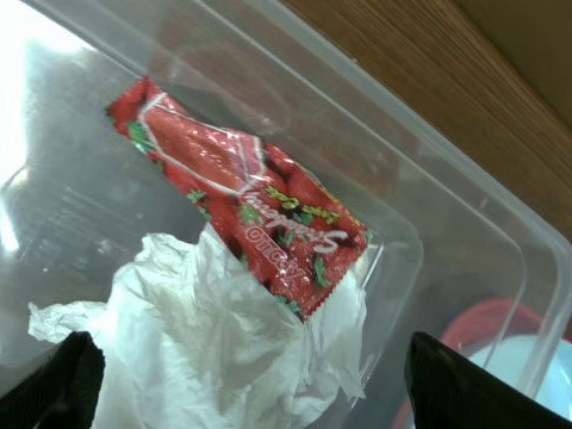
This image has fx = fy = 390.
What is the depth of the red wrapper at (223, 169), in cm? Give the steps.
Actual span ~ 13.5 cm
Edge pixels: (135, 85), (339, 280)
Span in pixels = sqrt((339 - 135)**2 + (280 - 85)**2) = 282 px
Depth = focal length * actual span / span in pixels = 390 * 13.5 / 282 = 18.7 cm
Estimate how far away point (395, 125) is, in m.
0.235
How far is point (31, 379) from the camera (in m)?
0.069
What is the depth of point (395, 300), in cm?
24.3
